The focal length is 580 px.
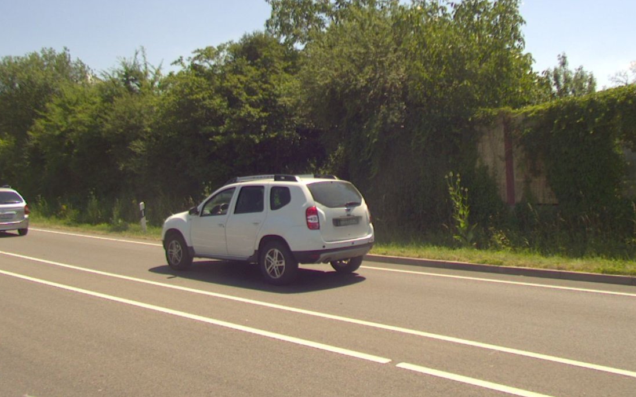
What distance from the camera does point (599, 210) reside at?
11.5 m

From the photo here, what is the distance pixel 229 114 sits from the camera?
71.3ft

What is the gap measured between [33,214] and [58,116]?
18627mm

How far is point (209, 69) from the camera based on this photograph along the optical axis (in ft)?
74.0

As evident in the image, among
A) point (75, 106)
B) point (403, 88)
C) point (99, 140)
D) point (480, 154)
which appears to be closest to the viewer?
point (480, 154)

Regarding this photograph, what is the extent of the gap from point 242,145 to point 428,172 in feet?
31.0

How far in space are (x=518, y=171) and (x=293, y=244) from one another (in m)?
6.67

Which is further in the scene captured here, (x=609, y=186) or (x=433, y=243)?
(x=609, y=186)

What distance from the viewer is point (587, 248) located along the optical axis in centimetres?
1081

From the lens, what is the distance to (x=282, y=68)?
25.4 m

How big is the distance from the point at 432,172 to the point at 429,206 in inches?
247

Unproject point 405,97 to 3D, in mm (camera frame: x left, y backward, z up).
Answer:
(-2356, -15501, 2643)

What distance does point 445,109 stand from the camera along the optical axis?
13989 mm

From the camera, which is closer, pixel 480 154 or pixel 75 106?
pixel 480 154

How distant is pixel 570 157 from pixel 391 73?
5.51 metres

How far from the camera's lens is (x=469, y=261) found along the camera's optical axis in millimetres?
10047

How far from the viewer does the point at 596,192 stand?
11693 millimetres

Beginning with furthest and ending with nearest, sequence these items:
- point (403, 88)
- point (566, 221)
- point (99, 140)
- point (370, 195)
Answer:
point (99, 140) → point (403, 88) → point (566, 221) → point (370, 195)

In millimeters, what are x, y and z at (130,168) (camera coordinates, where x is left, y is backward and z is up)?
(8241, -25283, 1279)

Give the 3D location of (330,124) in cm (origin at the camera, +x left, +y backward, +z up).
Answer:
(-44, -2018, 250)

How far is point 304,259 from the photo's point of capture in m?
8.42

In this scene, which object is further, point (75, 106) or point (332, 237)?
point (75, 106)

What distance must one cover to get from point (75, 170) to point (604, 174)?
3109cm
